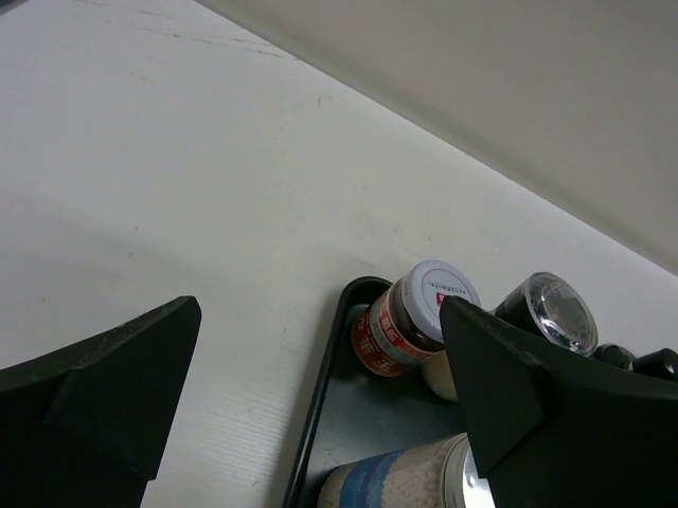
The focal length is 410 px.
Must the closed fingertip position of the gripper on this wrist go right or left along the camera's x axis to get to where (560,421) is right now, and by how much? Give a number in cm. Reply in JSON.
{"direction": "right", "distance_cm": 4.4}

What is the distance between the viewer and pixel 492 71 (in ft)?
1.745

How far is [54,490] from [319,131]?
0.445 meters

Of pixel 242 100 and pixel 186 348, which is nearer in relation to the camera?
pixel 186 348

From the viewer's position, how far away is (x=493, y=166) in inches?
24.02

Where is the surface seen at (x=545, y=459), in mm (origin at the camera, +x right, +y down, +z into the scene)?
(40, 37, 76)

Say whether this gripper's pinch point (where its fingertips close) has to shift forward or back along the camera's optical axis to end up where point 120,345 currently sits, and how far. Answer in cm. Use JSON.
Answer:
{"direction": "back", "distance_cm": 5.1}

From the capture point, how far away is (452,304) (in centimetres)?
13.5

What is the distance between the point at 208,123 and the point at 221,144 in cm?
2.9

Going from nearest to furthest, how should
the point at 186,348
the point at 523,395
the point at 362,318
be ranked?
1. the point at 523,395
2. the point at 186,348
3. the point at 362,318

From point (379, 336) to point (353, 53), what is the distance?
0.413 m

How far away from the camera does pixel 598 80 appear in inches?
20.20

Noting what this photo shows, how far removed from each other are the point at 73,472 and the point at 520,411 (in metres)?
0.091

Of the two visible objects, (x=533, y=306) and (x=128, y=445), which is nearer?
(x=128, y=445)

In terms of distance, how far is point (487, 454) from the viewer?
104 mm

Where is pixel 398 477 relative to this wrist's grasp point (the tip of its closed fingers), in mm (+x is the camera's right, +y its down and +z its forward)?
(38, 91, 52)

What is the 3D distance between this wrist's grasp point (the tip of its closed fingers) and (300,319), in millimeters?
196

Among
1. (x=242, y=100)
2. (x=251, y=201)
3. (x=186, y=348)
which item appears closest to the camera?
(x=186, y=348)

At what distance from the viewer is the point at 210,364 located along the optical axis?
29.2 cm

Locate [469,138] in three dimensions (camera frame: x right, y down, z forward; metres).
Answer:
(0.204, -0.180, 0.607)

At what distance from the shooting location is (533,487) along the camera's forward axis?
81mm

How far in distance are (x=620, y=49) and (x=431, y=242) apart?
0.324m

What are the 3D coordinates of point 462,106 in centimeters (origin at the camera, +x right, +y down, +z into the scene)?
(18.4, -21.5, 57.6)

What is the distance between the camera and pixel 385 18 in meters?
0.511

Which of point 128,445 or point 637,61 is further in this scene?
point 637,61

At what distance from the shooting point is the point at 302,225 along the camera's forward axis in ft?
1.292

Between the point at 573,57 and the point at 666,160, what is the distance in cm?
21.7
